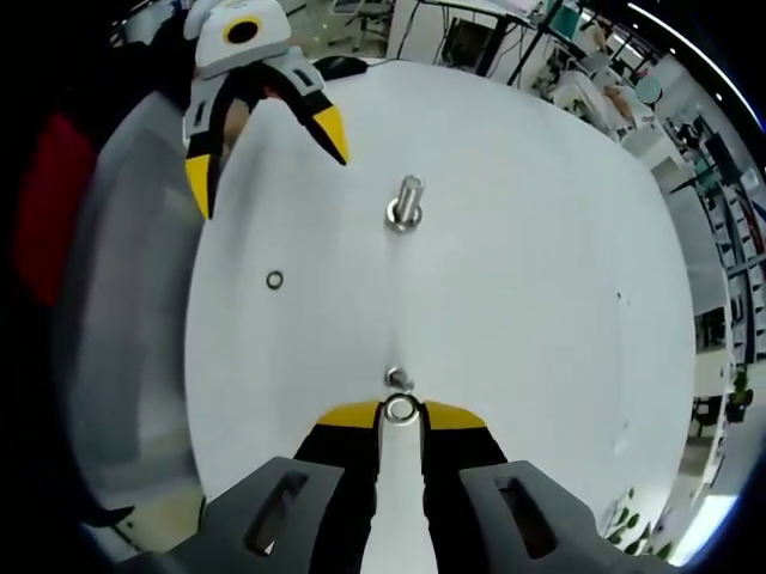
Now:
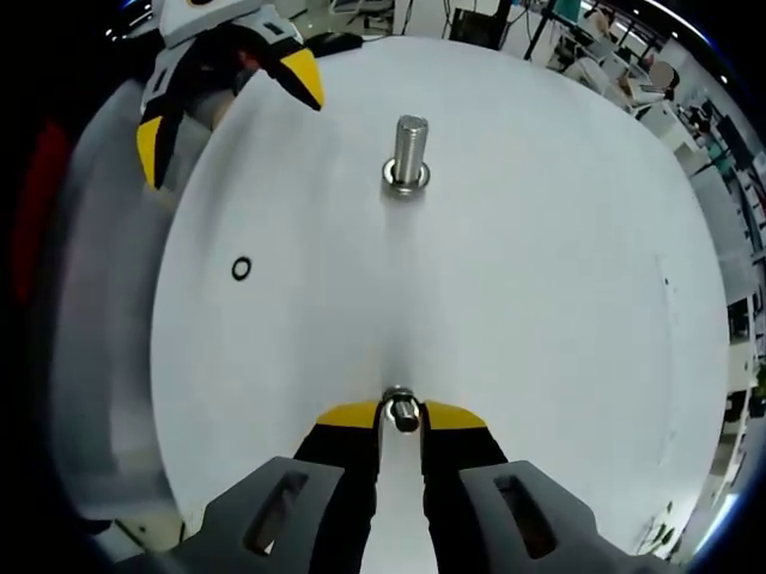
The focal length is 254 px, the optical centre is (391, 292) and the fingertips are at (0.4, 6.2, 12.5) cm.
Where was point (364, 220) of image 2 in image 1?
[372, 248]
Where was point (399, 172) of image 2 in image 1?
[399, 212]
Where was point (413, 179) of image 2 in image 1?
[409, 219]
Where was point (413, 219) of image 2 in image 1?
[408, 248]
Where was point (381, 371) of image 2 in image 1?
[381, 374]
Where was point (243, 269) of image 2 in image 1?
[276, 281]
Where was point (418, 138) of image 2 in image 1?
[416, 194]
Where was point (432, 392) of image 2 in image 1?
[428, 392]
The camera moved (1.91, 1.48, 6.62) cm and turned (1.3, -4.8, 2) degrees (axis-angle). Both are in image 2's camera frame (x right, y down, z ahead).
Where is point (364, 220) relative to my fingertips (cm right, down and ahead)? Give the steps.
Same point in image 1: (372, 248)
Lens distortion: small
Without the rotation = (372, 248) rotated by (-1.3, 4.8, -2) degrees = (392, 254)
Disparity in y = 254 - 220 = 34 px
Pixels from centre = 254 - 292 = -38 px
Depth = (focal length × move down - pixels from centre × move ahead) / disparity = (254 × 1.48 - (-38) × 6.62) / 34 = (375.92 - (-251.56)) / 34 = 627.48 / 34 = 18.5 cm
Right of the camera ≈ -2.1 cm
Down from the camera ≈ -5.4 cm
Offset = (right, down, depth) - fingertips = (-2.1, -5.4, 18.5) - (0.4, 6.2, 12.5) = (-2.5, -11.6, 6.0) cm
Would the fingertips close on that exact spot? no
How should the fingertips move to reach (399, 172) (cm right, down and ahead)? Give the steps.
Same point in image 1: (399, 212)
Lens distortion: too large to triangulate
Depth by eye ≈ 16.7 cm
Right of the camera ≈ 0.5 cm
Down from the camera ≈ -8.5 cm
Offset = (right, down, depth) - fingertips = (0.5, -8.5, 16.7) - (0.4, 6.2, 12.5) = (0.1, -14.7, 4.2) cm
Would the fingertips close on that exact spot? no
